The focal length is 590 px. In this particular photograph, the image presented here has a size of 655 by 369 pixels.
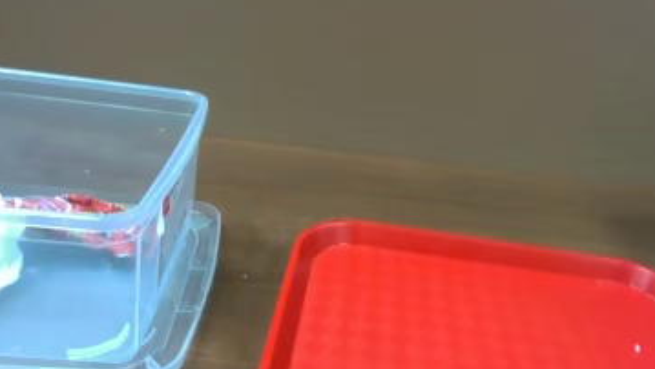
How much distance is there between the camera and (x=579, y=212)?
1.854 ft

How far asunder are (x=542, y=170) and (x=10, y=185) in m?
0.493

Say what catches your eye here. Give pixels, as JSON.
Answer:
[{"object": "tub", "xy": [172, 203]}]

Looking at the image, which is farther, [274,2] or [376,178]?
[376,178]

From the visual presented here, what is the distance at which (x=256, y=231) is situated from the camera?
47.0 centimetres

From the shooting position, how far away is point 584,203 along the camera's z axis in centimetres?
58.8

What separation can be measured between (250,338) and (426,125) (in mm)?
313

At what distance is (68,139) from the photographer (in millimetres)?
437

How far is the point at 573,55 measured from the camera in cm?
56.1

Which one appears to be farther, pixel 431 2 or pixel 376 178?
pixel 376 178

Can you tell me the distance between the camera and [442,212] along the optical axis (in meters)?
0.532

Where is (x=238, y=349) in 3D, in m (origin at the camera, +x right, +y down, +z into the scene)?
(-0.053, 0.099, 0.352)

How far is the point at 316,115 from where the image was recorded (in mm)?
588

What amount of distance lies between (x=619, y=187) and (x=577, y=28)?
7.42 inches

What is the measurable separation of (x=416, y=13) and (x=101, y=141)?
0.961ft

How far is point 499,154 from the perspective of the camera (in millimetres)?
608

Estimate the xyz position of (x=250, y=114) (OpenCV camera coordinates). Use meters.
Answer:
(-0.073, -0.067, 0.587)

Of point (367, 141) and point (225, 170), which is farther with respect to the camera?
point (367, 141)
